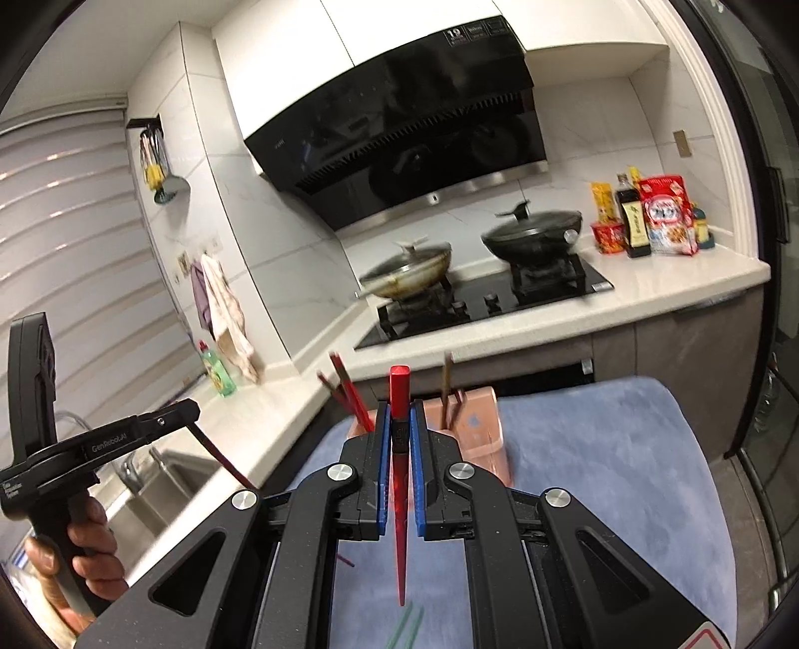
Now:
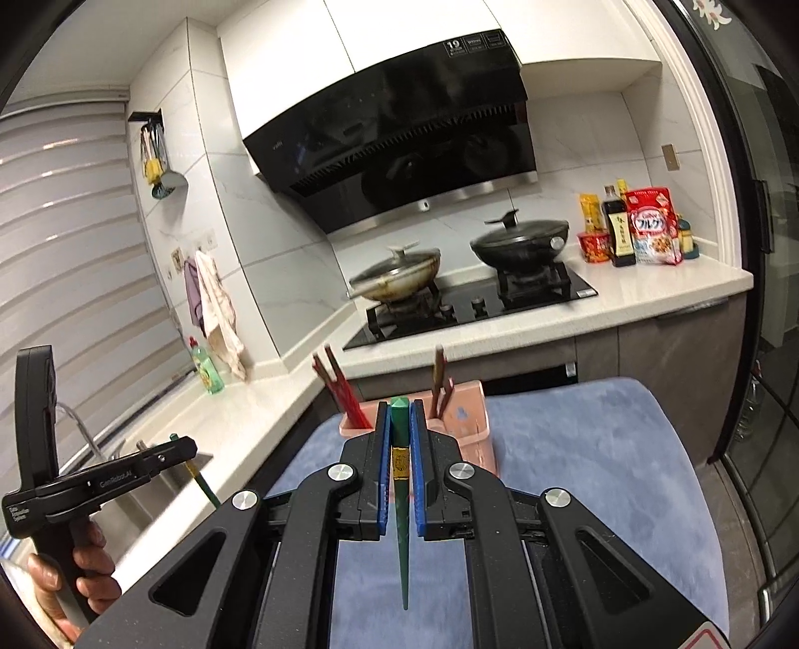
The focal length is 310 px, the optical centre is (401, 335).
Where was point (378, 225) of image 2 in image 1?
[388, 220]
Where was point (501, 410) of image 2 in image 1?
[516, 413]
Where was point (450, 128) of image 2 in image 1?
[455, 119]
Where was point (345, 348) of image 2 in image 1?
[357, 348]
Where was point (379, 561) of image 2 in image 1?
[388, 571]
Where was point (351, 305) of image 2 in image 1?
[361, 304]
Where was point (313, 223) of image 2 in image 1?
[320, 221]
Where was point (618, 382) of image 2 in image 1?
[636, 382]
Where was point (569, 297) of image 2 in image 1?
[584, 290]
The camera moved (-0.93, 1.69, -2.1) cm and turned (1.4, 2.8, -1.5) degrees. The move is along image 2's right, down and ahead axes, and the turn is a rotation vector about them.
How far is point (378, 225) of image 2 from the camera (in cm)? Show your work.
In image 1: (388, 220)
Lens distortion: small
With the camera's turn undone = (388, 220) rotated by (-1.4, -2.8, 1.5) degrees = (376, 228)
Disparity in y = 228 - 225 = 3 px, too small to triangulate
Depth ~ 119.8 cm
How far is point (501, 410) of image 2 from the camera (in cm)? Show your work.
In image 1: (516, 413)
Lens distortion: too large to triangulate
Depth ~ 53.6 cm
